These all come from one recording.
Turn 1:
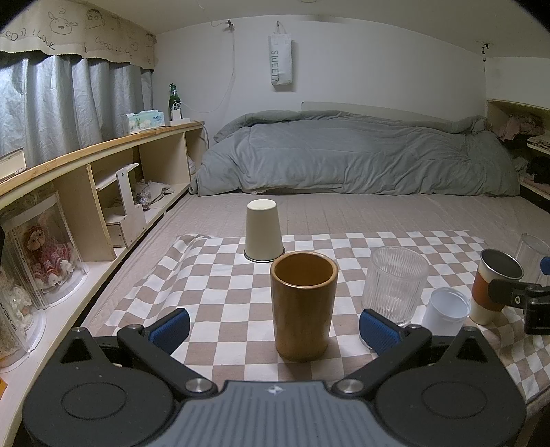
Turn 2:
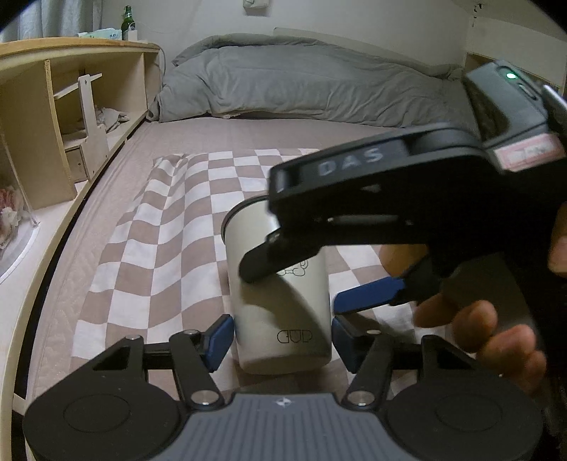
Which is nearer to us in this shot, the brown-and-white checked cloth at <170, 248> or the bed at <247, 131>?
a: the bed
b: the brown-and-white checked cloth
b: the brown-and-white checked cloth
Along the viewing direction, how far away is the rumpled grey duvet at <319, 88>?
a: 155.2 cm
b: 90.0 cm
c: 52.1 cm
b: 90.0 cm
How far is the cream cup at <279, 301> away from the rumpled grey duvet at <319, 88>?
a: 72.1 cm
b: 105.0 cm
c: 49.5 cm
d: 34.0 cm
b: 105.0 cm
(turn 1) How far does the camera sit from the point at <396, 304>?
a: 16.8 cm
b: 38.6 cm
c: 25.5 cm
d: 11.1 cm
c: 25.5 cm
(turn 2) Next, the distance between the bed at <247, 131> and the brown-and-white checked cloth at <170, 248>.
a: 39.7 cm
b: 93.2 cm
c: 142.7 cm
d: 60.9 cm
d: 60.9 cm
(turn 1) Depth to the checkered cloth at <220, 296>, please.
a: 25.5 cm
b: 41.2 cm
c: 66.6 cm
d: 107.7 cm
b: 41.2 cm
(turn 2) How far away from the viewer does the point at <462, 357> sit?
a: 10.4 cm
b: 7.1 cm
b: 7.1 cm
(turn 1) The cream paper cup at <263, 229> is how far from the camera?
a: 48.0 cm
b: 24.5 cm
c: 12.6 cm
a: 48.0 cm
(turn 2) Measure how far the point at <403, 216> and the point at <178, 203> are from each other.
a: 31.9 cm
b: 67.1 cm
a: 31.9 cm
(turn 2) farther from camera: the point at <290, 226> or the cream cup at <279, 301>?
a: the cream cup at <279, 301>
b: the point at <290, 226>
a: the cream cup at <279, 301>
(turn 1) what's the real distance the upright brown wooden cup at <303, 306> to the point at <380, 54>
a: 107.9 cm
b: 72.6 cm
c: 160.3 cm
c: 160.3 cm
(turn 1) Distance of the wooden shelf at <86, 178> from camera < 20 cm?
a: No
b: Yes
a: No
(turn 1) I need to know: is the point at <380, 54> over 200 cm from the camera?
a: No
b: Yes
a: No
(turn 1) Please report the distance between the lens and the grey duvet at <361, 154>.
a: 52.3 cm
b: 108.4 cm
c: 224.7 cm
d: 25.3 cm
b: 108.4 cm
